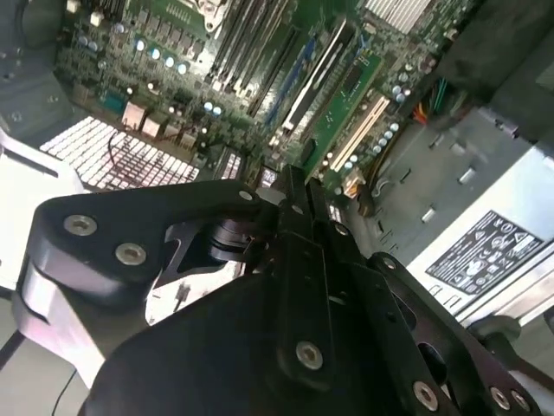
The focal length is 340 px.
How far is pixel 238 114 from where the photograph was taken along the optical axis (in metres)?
0.34

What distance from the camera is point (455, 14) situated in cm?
28.8

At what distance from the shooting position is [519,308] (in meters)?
0.49

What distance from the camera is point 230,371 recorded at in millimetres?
63

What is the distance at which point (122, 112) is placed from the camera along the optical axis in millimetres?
336

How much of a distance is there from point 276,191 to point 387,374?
84 mm

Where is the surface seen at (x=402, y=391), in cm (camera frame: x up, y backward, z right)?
(-3.5, -6.5, 2.4)

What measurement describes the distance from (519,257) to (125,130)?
34.2cm

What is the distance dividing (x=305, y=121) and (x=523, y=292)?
0.40 m

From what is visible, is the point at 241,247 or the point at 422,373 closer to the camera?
the point at 422,373

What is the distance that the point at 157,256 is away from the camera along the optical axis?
3.03 inches

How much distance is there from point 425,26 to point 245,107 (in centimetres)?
17.6

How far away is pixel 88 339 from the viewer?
0.215ft

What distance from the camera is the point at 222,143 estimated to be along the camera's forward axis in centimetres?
36.2

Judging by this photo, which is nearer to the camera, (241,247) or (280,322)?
(280,322)

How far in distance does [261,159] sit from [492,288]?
0.777 ft

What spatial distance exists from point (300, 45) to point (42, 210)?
284 mm

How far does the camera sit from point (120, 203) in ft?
0.28

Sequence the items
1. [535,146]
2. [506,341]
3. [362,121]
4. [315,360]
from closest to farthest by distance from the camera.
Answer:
[315,360] < [535,146] < [362,121] < [506,341]

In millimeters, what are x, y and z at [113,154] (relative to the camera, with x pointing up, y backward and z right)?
(43, -288, -137)

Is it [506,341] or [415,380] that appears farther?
[506,341]

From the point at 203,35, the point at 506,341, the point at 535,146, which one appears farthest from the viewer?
the point at 506,341

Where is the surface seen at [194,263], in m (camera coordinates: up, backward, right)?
(-0.018, -0.106, -0.025)
